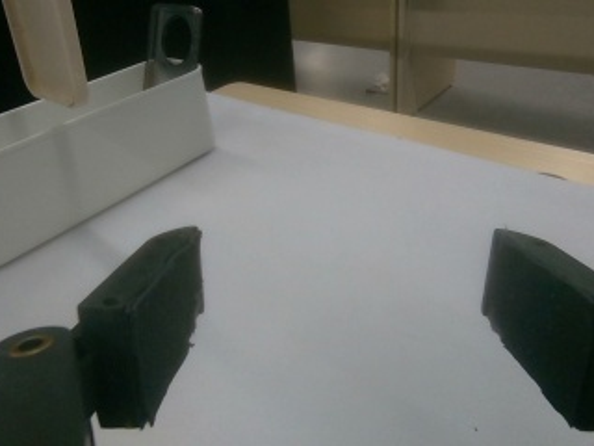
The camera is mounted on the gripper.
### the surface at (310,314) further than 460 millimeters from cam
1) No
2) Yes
1

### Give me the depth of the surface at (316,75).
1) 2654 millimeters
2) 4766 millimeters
1

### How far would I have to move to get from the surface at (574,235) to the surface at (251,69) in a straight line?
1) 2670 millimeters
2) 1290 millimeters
2

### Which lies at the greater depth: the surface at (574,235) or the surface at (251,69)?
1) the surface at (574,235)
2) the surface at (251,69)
2

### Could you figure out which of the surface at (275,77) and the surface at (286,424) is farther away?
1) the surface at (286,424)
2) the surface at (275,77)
2

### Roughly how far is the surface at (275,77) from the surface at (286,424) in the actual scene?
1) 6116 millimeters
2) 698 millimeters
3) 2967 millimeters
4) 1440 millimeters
4

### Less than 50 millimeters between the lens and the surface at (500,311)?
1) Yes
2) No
2

